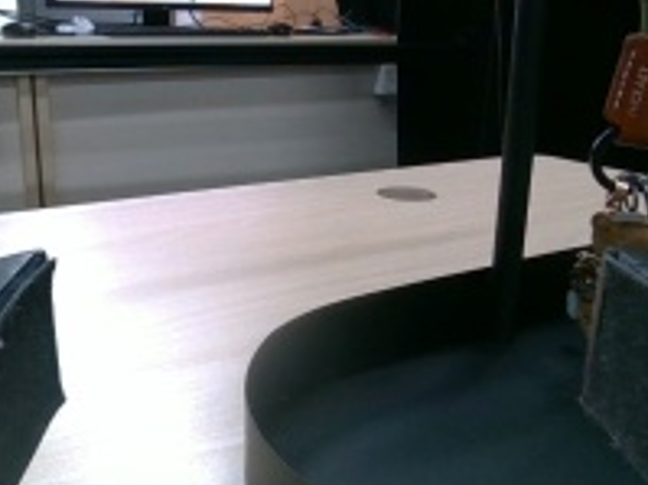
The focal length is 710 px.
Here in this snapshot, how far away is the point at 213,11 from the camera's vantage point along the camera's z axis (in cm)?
175.2

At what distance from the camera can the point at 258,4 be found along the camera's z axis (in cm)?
179.0

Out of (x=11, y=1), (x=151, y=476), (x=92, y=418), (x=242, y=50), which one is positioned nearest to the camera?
(x=151, y=476)

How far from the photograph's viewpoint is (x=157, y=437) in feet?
0.757

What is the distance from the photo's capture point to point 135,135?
1.377m

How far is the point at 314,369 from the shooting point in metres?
0.260

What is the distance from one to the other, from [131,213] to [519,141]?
30.7cm

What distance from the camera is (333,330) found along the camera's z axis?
0.264 meters

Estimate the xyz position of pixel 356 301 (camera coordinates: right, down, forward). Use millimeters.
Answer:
(12, 22, 270)

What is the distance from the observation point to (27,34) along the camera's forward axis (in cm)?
134.6

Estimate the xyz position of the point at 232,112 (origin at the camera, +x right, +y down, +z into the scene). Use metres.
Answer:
(-0.190, -0.267, 1.437)

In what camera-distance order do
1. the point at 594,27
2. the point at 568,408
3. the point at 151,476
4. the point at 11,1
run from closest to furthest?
the point at 151,476 → the point at 568,408 → the point at 594,27 → the point at 11,1

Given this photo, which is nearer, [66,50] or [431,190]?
[431,190]

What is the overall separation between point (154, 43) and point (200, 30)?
253 mm

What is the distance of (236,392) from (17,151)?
119.5cm

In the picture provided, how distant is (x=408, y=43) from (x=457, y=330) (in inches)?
47.33

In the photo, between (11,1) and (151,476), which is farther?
(11,1)

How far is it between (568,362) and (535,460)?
78 millimetres

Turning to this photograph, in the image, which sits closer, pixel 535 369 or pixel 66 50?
pixel 535 369

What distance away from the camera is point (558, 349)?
30.8cm

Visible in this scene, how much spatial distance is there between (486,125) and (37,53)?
84.0 centimetres

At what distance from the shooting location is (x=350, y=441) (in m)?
0.234

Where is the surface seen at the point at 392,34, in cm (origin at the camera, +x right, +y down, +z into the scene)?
(14.0, -43.8, 150.4)
